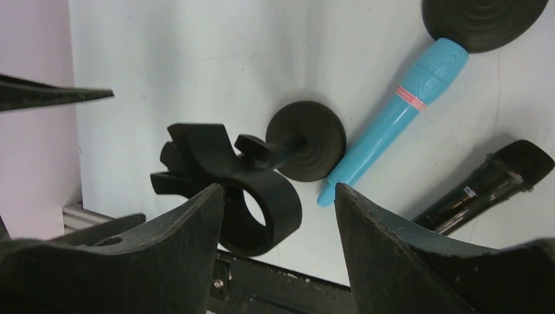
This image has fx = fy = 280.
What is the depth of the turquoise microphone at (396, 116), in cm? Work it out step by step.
Physical size ~ 23.3 cm
Edge pixels: (320, 205), (458, 44)
Size in pixels = sqrt((458 - 320)**2 + (205 - 44)**2) = 212 px
Depth = focal length * physical size / size in pixels = 280 * 23.3 / 212 = 30.8 cm
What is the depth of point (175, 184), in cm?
18.1
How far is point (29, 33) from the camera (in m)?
0.506
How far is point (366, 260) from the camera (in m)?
0.098
